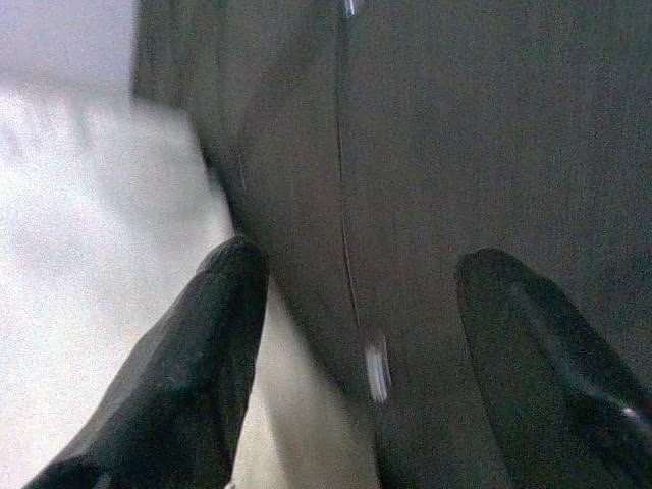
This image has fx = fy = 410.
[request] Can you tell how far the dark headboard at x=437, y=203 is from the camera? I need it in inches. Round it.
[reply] ~7 in
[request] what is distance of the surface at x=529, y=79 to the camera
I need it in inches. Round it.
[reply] ~6 in
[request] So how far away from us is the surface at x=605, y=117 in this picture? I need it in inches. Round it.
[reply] ~5 in
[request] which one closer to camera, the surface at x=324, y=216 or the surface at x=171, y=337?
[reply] the surface at x=171, y=337
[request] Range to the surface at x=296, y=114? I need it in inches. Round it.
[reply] ~11 in
